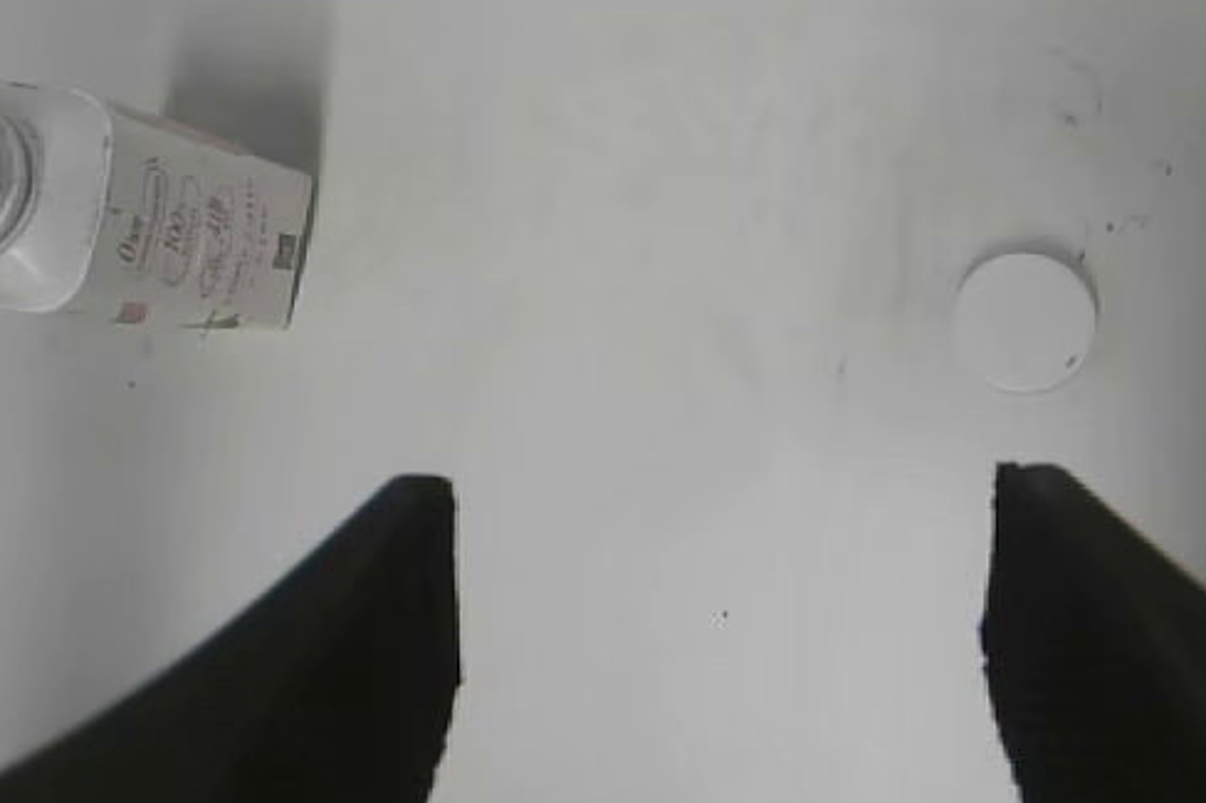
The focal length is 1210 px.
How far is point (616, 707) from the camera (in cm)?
36.2
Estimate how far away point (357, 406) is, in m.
0.388
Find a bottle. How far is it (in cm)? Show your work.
Position in the image: (90, 206)
Endpoints: (101, 319), (131, 111)
Size in pixels = √((131 - 101)² + (319 - 111)²) = 210 px
True size ≈ 5.5 cm
Depth = focal length × true size / size in pixels = 1210 × 5.5 / 210 = 31.7 cm
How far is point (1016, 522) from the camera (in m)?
0.108
